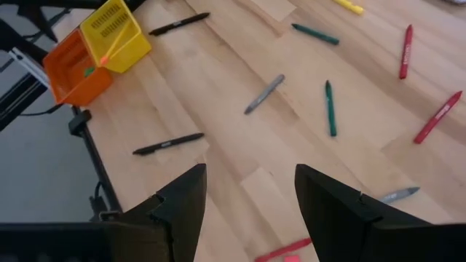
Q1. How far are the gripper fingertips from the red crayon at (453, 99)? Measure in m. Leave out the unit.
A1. 0.342

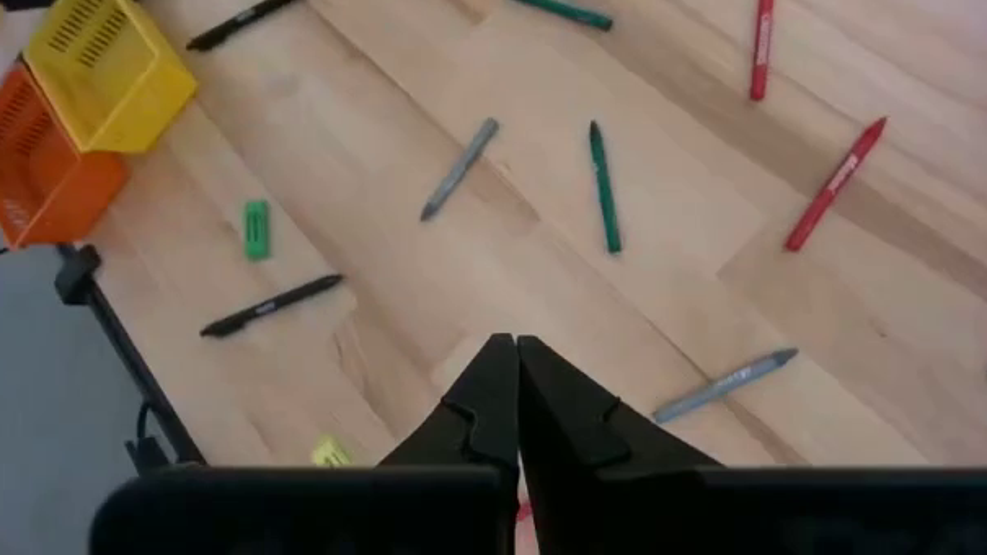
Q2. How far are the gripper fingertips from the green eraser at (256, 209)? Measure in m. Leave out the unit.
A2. 0.392

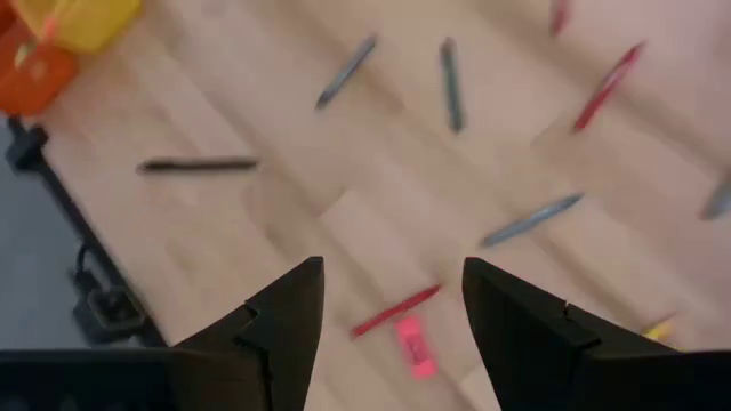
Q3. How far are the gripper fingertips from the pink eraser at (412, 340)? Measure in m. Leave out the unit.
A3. 0.229

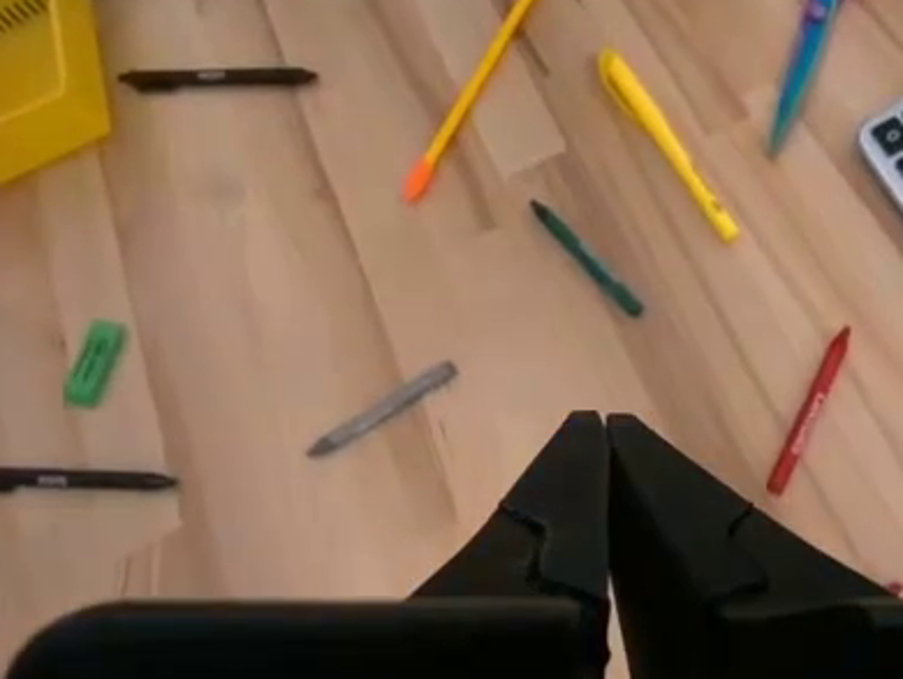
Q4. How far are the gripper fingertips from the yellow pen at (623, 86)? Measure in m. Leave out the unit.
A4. 0.347

